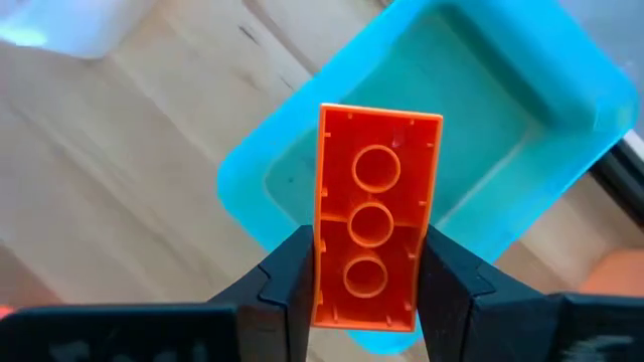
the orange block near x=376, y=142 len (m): 0.060
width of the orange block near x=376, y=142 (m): 0.030
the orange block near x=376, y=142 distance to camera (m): 0.086
